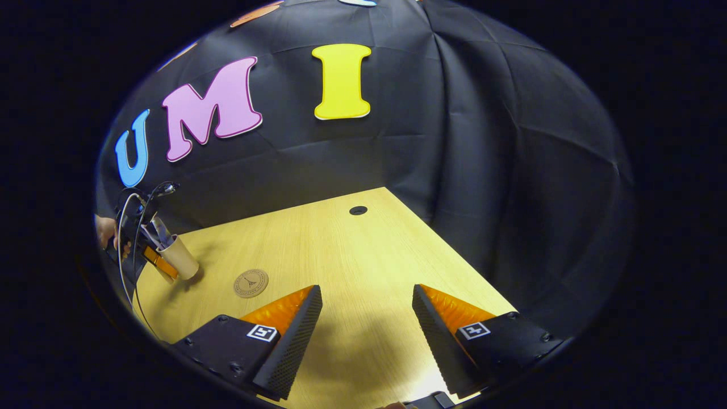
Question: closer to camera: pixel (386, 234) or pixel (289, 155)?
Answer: Pixel (386, 234)

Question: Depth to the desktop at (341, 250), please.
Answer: About 38.9 cm

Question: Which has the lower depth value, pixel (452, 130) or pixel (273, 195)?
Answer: Pixel (452, 130)

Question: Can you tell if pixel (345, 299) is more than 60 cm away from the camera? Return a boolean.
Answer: False

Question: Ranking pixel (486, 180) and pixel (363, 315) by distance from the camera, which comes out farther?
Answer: Pixel (486, 180)

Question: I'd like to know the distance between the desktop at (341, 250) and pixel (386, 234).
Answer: About 11.4 cm

